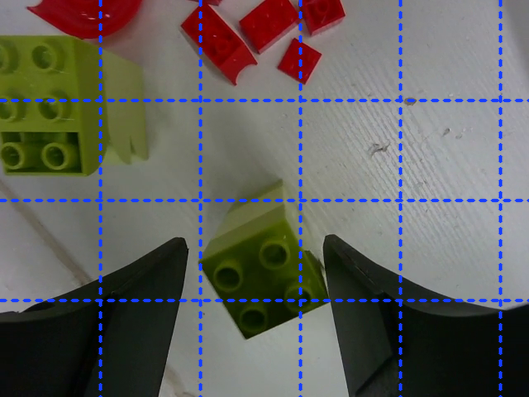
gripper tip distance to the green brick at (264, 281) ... 50 mm
